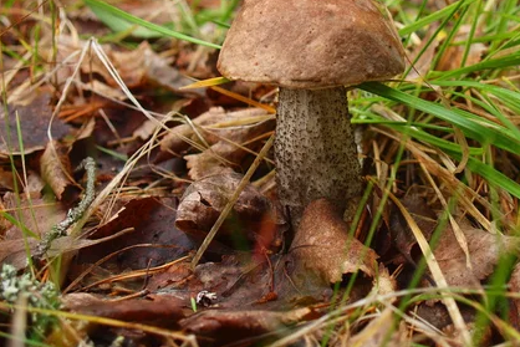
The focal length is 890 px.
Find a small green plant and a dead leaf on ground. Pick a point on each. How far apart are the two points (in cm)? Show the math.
Small green plant: pixel (21, 295), depth ≈ 30.1 cm
Dead leaf on ground: pixel (241, 323), depth ≈ 32.0 cm
Difference across the image ≈ 7.4 cm
Depth difference = 32.0 − 30.1 = 1.9 cm
Total distance = √(difference across the image² + depth difference²) = √(7.4² + 1.9²) = 7.6 cm
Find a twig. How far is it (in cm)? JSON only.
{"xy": [72, 212], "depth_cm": 37.5}
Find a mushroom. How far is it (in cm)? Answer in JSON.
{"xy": [312, 80], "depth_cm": 33.0}
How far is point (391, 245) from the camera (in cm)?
37.9
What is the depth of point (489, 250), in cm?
35.4
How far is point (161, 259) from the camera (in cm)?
37.8
